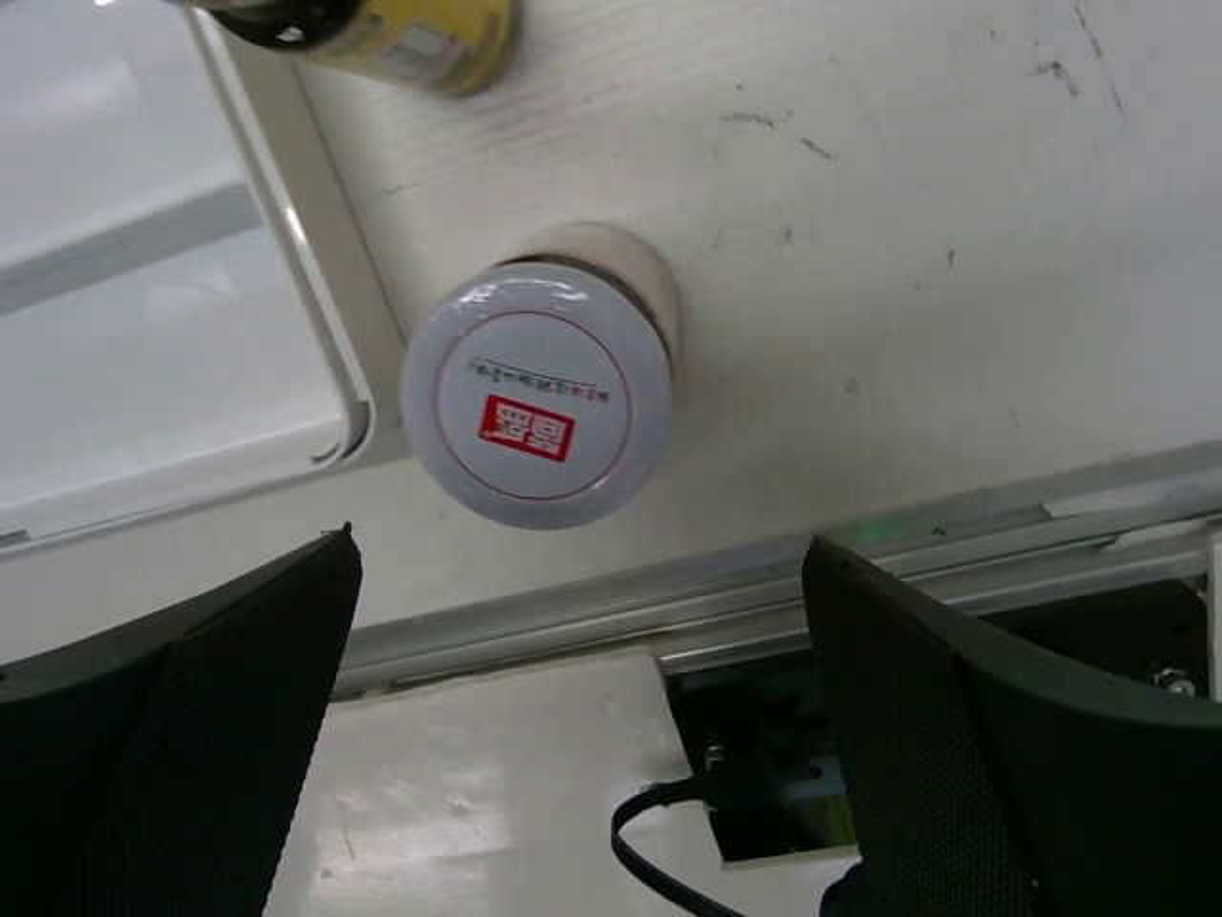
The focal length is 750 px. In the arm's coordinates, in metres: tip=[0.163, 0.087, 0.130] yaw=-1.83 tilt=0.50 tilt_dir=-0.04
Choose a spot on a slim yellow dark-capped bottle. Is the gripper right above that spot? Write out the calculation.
Slim yellow dark-capped bottle: at (443, 46)
Going straight down, the gripper lands at: (598, 497)
Error right in the image ~ -0.042 m
Error up in the image ~ 0.097 m
Image right, in the arm's axes = (cos(yaw), sin(yaw)) = (cos(-1.83), sin(-1.83)) = (-0.256, -0.967)
Image up, in the arm's axes = (-sin(yaw), cos(yaw)) = (0.967, -0.256)
Move = error right * image right + error up * image up = -0.042 * (-0.256, -0.967) + 0.097 * (0.967, -0.256) = (0.105, 0.016) m
New position = tip + move = (0.163, 0.087) + (0.105, 0.016) = (0.268, 0.103) m
Distance to move = sqrt(0.105**2 + 0.016**2) = 0.106 m
Lined up (within 0.02 m)? 0.106 >= 0.02, so no
